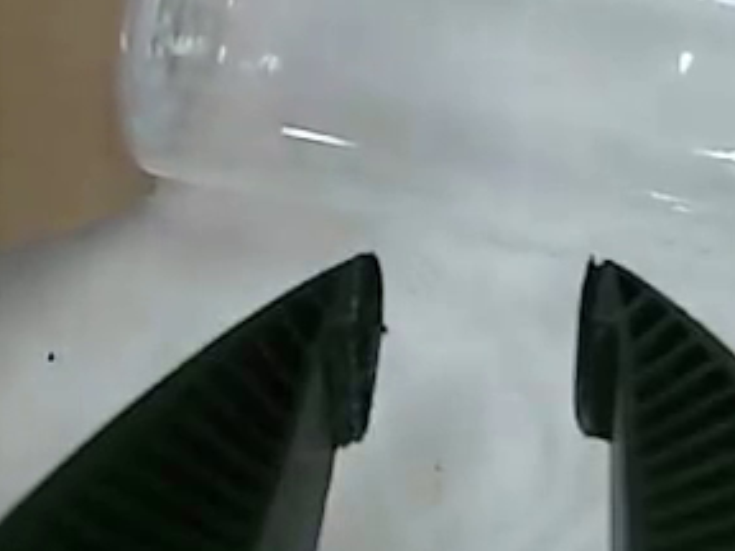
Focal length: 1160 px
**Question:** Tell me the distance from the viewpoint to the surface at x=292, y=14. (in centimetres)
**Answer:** 17 centimetres

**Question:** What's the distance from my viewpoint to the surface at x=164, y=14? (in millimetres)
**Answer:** 166 millimetres

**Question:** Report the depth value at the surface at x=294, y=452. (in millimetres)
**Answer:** 113 millimetres

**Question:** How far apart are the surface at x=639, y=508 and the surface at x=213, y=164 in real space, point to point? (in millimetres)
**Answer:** 95 millimetres

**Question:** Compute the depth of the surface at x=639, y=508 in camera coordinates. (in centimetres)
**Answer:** 10 centimetres

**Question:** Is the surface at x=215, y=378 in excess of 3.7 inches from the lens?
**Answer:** Yes

